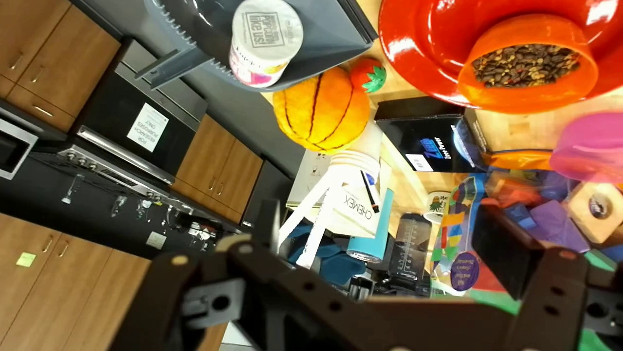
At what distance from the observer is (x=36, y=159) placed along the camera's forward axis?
2034mm

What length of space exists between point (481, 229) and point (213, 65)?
1.258 feet

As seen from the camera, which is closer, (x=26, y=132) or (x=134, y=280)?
(x=26, y=132)

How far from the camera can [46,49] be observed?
1.78 metres

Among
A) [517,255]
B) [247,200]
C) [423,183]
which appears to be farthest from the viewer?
[247,200]

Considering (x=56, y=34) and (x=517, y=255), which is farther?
(x=56, y=34)

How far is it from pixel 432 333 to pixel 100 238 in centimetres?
270.3

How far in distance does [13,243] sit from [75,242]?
0.30 metres

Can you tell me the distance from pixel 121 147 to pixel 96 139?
0.533 ft

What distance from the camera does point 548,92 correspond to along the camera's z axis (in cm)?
40.1

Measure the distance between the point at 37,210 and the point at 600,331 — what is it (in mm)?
2559

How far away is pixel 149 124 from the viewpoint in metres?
2.20

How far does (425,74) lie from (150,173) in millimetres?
2110

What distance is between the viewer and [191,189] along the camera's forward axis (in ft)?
8.24

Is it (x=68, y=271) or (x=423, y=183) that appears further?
(x=68, y=271)

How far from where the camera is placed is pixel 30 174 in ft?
6.59

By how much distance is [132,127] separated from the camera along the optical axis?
211.9 centimetres

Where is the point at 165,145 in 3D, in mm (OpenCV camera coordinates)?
(-941, -197, 2292)

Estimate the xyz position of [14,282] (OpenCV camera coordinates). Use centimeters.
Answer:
(-159.8, 57.7, 192.4)

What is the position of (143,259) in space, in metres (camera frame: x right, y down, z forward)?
(-1.186, 0.586, 2.515)

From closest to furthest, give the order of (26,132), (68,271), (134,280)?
(26,132), (68,271), (134,280)

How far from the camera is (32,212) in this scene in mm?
2036

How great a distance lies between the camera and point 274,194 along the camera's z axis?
3.22 m
